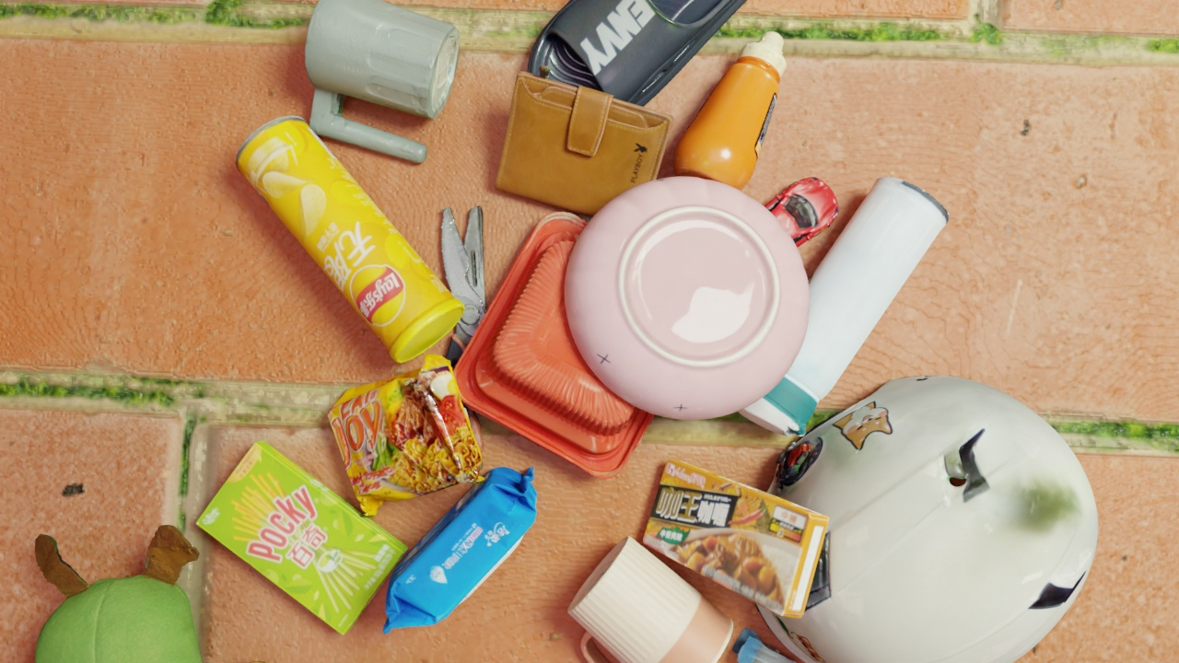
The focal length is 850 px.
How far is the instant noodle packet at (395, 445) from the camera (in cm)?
68.2
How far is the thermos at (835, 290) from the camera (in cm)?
69.1
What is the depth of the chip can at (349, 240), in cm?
68.9
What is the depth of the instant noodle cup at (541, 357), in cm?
68.0
